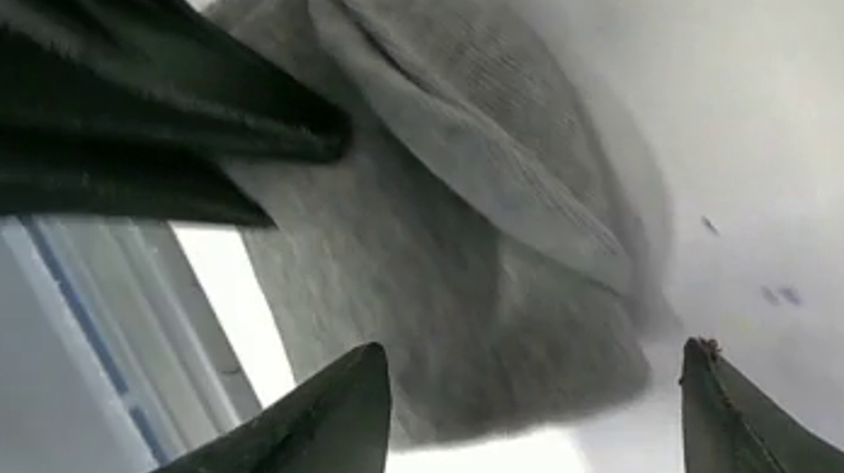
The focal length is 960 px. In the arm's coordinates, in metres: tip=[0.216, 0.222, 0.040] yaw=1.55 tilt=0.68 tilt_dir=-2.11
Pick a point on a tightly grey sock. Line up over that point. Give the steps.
Tightly grey sock: at (457, 243)
Where the gripper would land: (581, 325)
Offset right in the picture: about -0.020 m
Offset up in the picture: about 0.012 m
Picture right, in the arm's axes = (cos(yaw), sin(yaw)) = (cos(1.55), sin(1.55)) = (0.021, 1.000)
Picture up, in the arm's axes = (-sin(yaw), cos(yaw)) = (-1.000, 0.021)
Move = offset right * picture right + offset up * picture up = -0.020 * (0.021, 1.000) + 0.012 * (-1.000, 0.021) = (-0.012, -0.020) m
Target = tip + move = (0.216, 0.222) + (-0.012, -0.020) = (0.204, 0.202) m
Length of the move = sqrt((-0.012)^2 + (-0.020)^2) = 0.023 m
Lined up already (within 0.02 m)? 0.023 >= 0.02, so no
